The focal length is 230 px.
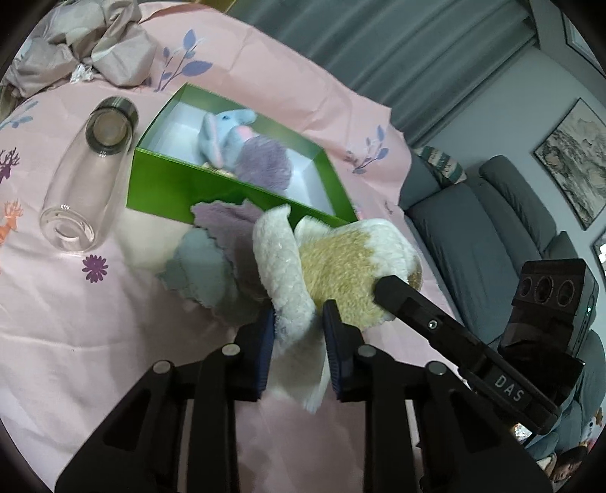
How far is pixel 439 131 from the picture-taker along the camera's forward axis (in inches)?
49.26

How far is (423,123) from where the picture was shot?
47.56 inches

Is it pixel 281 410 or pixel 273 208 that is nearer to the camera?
pixel 281 410

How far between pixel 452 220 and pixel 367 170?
0.467 m

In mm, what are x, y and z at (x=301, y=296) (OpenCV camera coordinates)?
(-1, 22, 106)

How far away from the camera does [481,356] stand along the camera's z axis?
7.3 cm

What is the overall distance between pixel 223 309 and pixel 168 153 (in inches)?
8.73

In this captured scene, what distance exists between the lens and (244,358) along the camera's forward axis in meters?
0.074

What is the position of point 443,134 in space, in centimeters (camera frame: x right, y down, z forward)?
(95.6, -77.6, 124.0)

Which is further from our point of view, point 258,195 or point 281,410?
point 258,195

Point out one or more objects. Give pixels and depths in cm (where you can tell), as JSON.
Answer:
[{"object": "open green cardboard box", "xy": [212, 191], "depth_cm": 19.0}, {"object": "pink patterned table", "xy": [76, 341]}, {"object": "fluffy cream-and-tan fleece cloth", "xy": [341, 261], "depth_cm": 13.1}, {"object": "blue plush toy", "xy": [224, 132], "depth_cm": 24.4}, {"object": "purple fuzzy ball", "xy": [265, 167], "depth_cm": 25.2}]

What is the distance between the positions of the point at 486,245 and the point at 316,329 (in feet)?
3.307

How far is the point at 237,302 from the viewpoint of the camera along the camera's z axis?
0.546 feet

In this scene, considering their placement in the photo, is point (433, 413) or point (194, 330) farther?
point (194, 330)

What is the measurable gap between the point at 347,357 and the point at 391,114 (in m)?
1.446

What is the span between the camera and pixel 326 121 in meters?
0.557

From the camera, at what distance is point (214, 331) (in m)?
0.172

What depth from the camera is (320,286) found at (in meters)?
0.126
